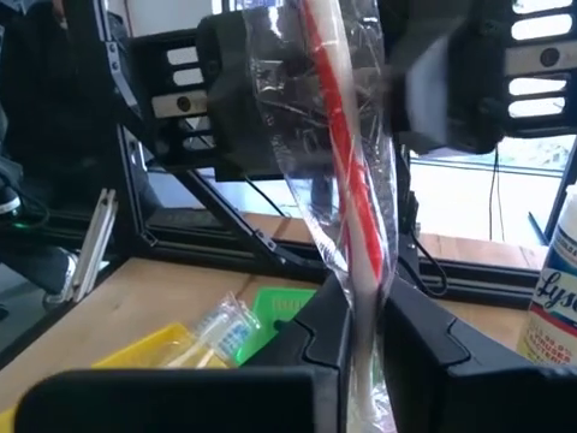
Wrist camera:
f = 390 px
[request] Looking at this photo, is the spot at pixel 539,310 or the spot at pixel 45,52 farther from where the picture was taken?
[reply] the spot at pixel 45,52
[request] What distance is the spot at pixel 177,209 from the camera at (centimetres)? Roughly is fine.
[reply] 70 centimetres
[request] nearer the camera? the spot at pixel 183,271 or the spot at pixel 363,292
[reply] the spot at pixel 363,292
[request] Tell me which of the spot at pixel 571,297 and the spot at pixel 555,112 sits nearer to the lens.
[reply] the spot at pixel 555,112
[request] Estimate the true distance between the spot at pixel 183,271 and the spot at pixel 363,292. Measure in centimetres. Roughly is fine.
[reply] 51 centimetres
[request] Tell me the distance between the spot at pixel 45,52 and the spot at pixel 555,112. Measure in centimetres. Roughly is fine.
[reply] 158 centimetres
